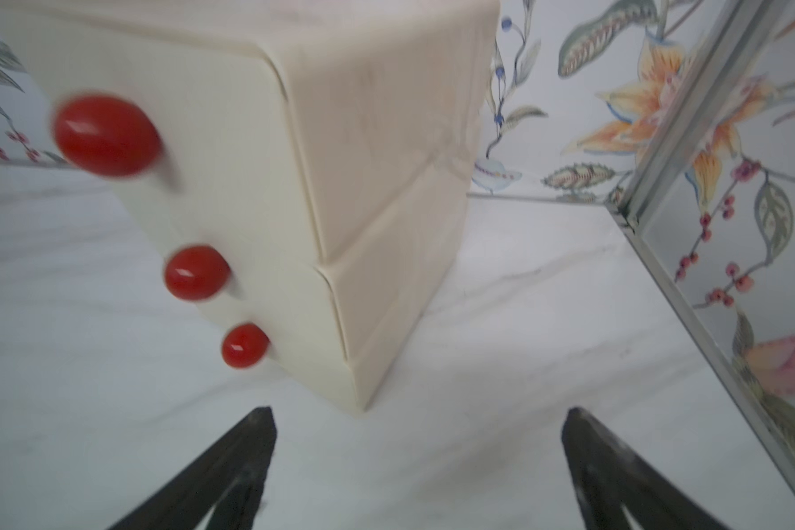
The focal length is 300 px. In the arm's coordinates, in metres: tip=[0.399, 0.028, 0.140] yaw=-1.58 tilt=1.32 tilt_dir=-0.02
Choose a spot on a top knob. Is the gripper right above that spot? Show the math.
Top knob: pixel (108, 134)
Spot straight below the gripper: (410, 523)
Error right in the image: about -0.119 m
Error up in the image: about 0.072 m
Image right, in the arm's axes = (cos(yaw), sin(yaw)) = (cos(-1.58), sin(-1.58)) = (-0.009, -1.000)
Image up, in the arm's axes = (-sin(yaw), cos(yaw)) = (1.000, -0.009)
Move = error right * image right + error up * image up = -0.119 * (-0.009, -1.000) + 0.072 * (1.000, -0.009) = (0.073, 0.118) m
New position = tip + move = (0.399, 0.028) + (0.073, 0.118) = (0.472, 0.146) m
Length of the move = sqrt(0.073^2 + 0.118^2) = 0.139 m
Lined up (within 0.02 m)? 0.139 >= 0.02, so no
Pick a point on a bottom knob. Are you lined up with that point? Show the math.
Bottom knob: pixel (245, 346)
Spot straight below the gripper: (410, 523)
Error right in the image: about -0.118 m
Error up in the image: about 0.079 m
Image right, in the arm's axes = (cos(yaw), sin(yaw)) = (cos(-1.58), sin(-1.58)) = (-0.009, -1.000)
Image up, in the arm's axes = (-sin(yaw), cos(yaw)) = (1.000, -0.009)
Move = error right * image right + error up * image up = -0.118 * (-0.009, -1.000) + 0.079 * (1.000, -0.009) = (0.080, 0.117) m
New position = tip + move = (0.399, 0.028) + (0.080, 0.117) = (0.479, 0.145) m
Length of the move = sqrt(0.080^2 + 0.117^2) = 0.142 m
Lined up (within 0.02 m)? 0.142 >= 0.02, so no
